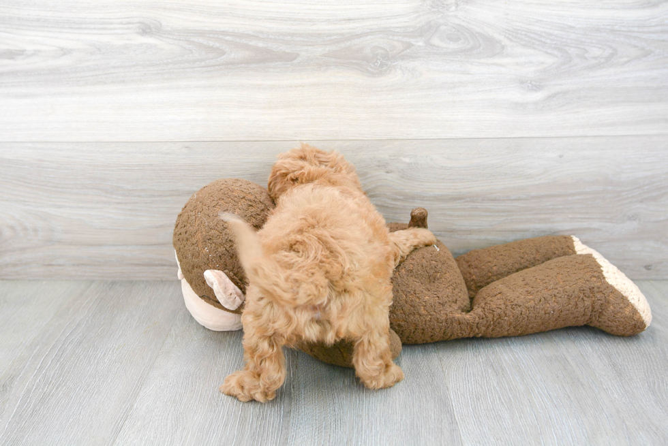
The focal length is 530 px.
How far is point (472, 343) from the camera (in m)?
0.659
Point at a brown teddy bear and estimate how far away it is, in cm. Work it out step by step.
Position in the image: (418, 281)
Edges: (176, 254), (647, 305)
Size in the image = sqrt((647 - 176)^2 + (305 - 254)^2) = 474 px
Physical size: about 57.5 cm
Depth = focal length * physical size / size in the image = 530 * 57.5 / 474 = 64.3 cm
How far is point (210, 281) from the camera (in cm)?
60.8
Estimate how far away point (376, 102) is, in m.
0.691
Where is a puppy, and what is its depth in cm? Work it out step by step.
Position in the image: (318, 273)
Edges: (271, 397), (335, 152)
Size in the image = sqrt((335 - 271)^2 + (397 - 152)^2) = 253 px
Physical size: about 25.7 cm
Depth = focal length * physical size / size in the image = 530 * 25.7 / 253 = 53.8 cm
